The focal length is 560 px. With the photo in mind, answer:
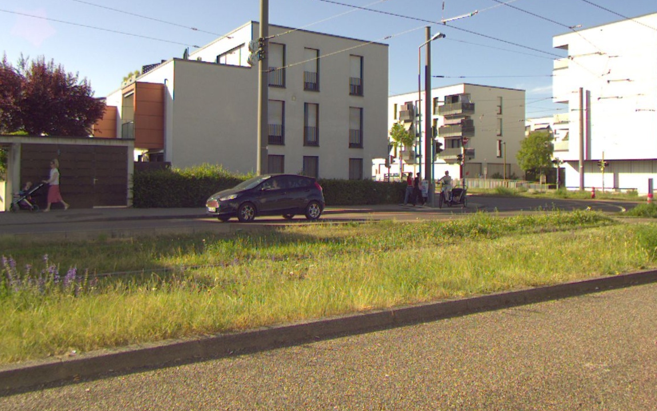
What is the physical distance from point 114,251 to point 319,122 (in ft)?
73.8

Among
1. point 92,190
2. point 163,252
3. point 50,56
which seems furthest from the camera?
point 50,56

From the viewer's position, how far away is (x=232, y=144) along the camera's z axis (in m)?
28.0

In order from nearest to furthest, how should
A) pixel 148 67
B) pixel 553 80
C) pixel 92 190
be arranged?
pixel 92 190, pixel 148 67, pixel 553 80

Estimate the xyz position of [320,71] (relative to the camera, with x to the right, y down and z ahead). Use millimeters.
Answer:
(-472, -7218, 31184)

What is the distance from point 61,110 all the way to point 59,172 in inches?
313

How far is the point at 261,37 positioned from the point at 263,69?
1346 millimetres

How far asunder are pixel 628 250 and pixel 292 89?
23119 mm

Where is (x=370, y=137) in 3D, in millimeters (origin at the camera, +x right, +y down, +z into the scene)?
(2440, -3893, 33635)

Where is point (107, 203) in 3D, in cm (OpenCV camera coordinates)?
(-841, -5, 2079)

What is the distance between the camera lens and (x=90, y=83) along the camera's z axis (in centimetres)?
2713

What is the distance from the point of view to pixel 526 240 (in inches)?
450

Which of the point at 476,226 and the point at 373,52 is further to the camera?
the point at 373,52

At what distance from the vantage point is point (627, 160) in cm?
5992

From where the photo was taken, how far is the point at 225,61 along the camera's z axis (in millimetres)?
27486

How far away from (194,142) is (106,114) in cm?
1222

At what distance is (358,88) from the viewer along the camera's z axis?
33058 mm

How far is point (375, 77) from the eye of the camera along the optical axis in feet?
110

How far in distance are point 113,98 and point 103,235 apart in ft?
88.7

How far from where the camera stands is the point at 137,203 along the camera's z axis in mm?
21142

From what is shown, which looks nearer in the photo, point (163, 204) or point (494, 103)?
point (163, 204)

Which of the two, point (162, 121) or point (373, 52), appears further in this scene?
point (373, 52)

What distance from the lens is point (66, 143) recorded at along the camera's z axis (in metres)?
20.0
